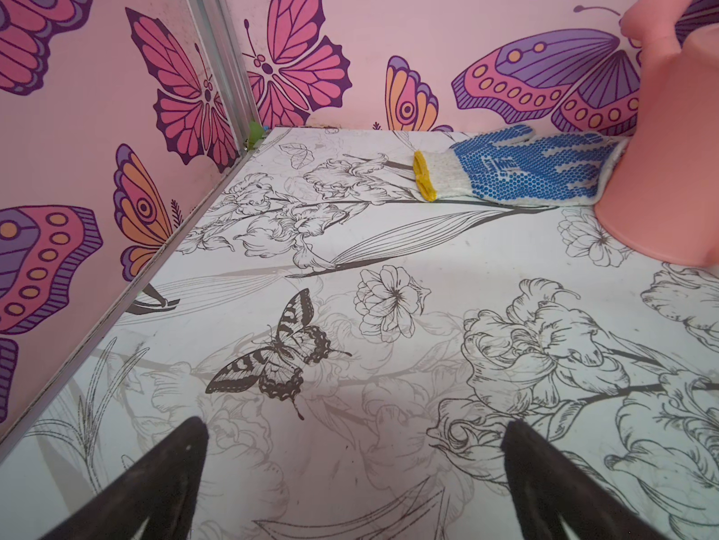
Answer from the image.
How far is the yellow cuff at pixel (x=425, y=177) from where the picture was taken? Measure in centimeters. No need to be exact.
30
please estimate depth for the point at (x=273, y=275)
Measure in centimeters. No need to be exact.
25
Say which is nearer to the lens: the point at (x=533, y=417) or the point at (x=384, y=163).
point at (x=533, y=417)
Which sits in front relative to the camera, the point at (x=489, y=128) or the pink plastic watering can at pixel (x=704, y=140)?
pink plastic watering can at pixel (x=704, y=140)
How far into the scene is the point at (x=477, y=289), counting from the camera? Measure in centimeters. No need to be exact.
23
Estimate the camera's range to the point at (x=85, y=130). Measure in centimeters. No need to be exact.
26
